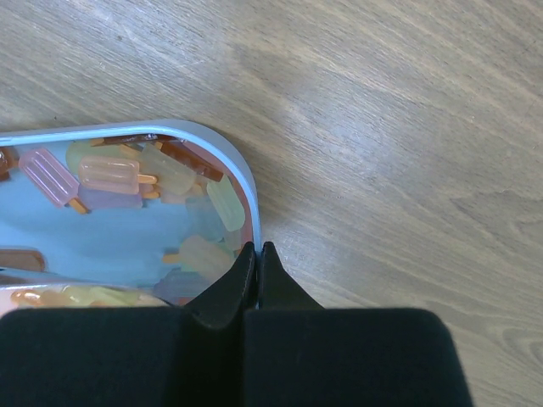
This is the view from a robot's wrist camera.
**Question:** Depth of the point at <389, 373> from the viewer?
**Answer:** The point at <389, 373> sits about 1.2 in away.

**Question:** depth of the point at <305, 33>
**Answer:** The depth is 5.7 in.

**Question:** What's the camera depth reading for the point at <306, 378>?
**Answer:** It's 1.2 in away.

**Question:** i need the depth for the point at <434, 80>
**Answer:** The camera is 6.1 in from the point at <434, 80>.

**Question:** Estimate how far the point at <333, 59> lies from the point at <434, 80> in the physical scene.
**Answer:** Estimated: 1.9 in.

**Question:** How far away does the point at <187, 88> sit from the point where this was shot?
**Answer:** The depth is 6.0 in.

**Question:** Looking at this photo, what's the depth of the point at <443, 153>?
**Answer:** That's 6.5 in.

